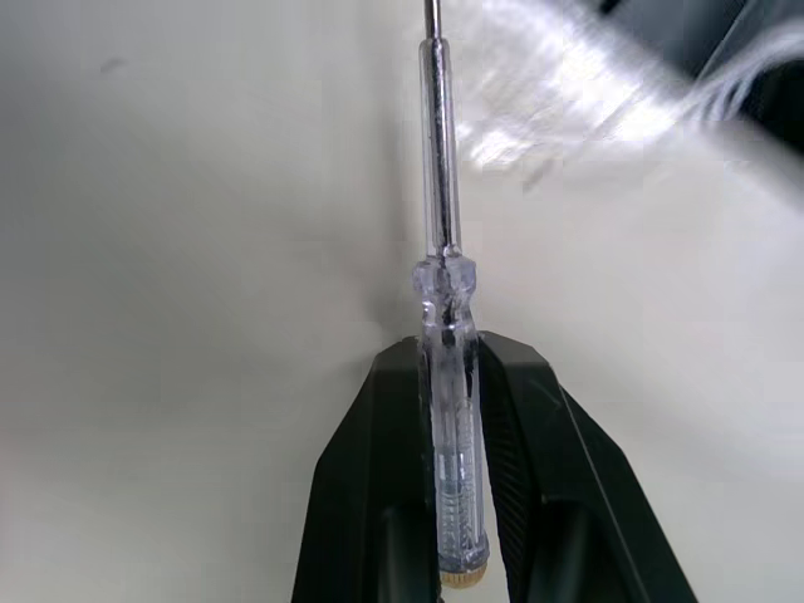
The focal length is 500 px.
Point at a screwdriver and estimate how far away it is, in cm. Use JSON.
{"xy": [445, 273], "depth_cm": 9.8}
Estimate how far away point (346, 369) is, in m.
0.101
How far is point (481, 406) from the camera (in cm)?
9.4
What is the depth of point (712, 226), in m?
0.105
